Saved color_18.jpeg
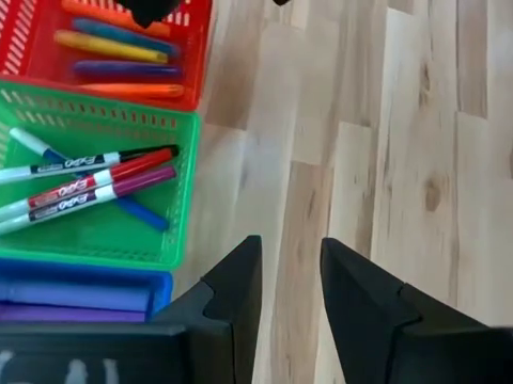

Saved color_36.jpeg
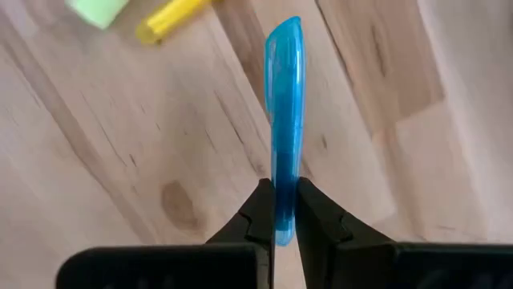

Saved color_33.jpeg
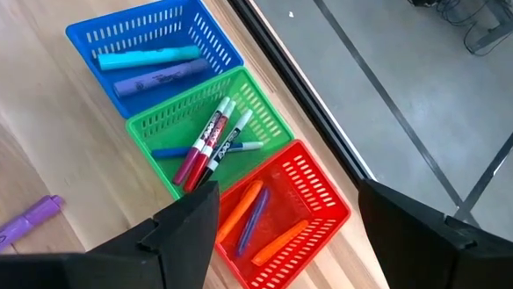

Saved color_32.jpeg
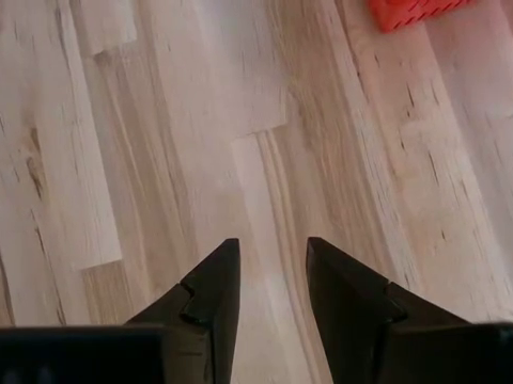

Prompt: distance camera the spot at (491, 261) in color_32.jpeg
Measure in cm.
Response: About 20.1 centimeters

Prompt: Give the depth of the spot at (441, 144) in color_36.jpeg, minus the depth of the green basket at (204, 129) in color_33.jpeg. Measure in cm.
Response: -20.2 centimeters

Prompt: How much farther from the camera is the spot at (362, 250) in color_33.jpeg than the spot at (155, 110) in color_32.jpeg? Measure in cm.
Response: 16.3 centimeters

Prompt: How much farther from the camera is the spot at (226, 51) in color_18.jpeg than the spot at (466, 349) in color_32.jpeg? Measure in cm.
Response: 28.5 centimeters

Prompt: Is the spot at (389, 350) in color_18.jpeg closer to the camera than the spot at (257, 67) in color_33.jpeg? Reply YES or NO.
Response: YES

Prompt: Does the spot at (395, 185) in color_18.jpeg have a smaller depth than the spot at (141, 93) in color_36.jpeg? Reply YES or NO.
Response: NO

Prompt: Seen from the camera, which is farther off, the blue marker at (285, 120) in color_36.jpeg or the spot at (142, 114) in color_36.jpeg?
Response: The spot at (142, 114) in color_36.jpeg

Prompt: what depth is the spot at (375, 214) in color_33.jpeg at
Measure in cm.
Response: About 9.1 centimeters

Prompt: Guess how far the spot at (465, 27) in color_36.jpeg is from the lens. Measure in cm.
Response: About 12.7 centimeters

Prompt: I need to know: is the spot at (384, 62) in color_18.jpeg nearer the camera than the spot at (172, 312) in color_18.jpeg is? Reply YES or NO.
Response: NO

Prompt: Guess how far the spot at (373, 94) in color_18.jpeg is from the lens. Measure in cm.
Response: About 35.3 centimeters

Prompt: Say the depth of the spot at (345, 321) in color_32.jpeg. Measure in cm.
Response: About 7.5 centimeters

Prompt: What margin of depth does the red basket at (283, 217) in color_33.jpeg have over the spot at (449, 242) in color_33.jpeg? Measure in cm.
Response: About 30.3 centimeters

